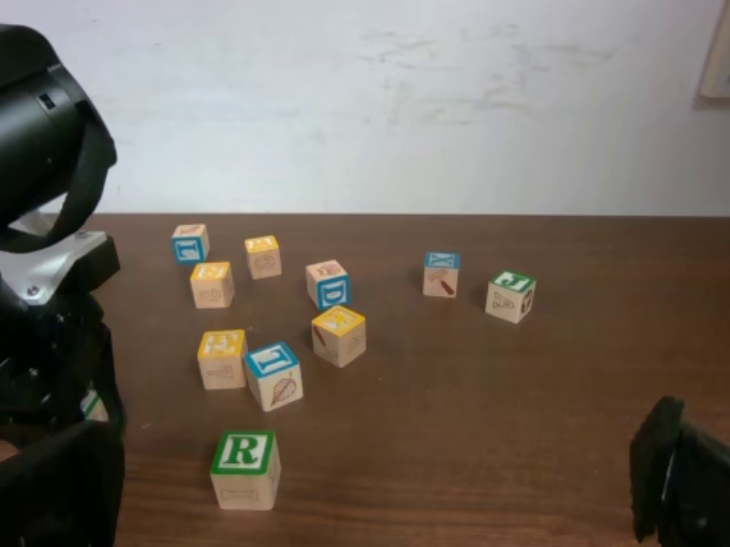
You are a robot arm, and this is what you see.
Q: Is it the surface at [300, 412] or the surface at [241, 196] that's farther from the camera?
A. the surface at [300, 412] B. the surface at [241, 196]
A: B
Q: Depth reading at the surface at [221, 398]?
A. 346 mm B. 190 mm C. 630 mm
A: A
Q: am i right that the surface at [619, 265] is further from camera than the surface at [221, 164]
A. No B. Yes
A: A
